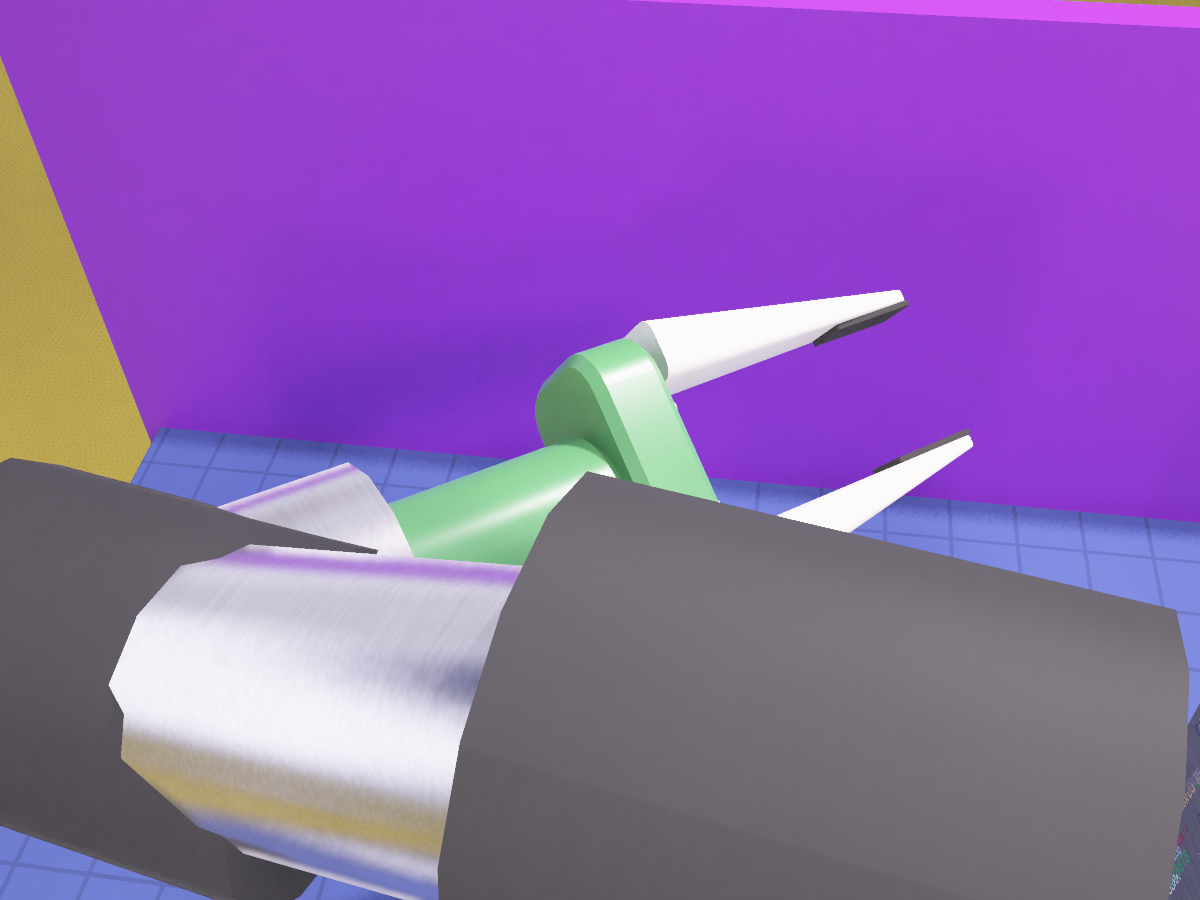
Question: Which is farther out, the point at (411,827) or the point at (1186,840)?
Answer: The point at (1186,840)

Question: distance camera the point at (1004,291)
Answer: 0.703 m

Question: From where the camera sits, does the point at (1189,872) lie nearer than the point at (1184,305)? (yes/no)
Answer: Yes

Question: camera to the point at (1193,697) distance pls
Answer: 0.720 m

Question: Where along the depth axis is the point at (947,302), counting from the camera?
Answer: 0.714 m

Question: Checking: how far is the point at (1186,840) from the point at (947,302)?
Answer: 0.310 m

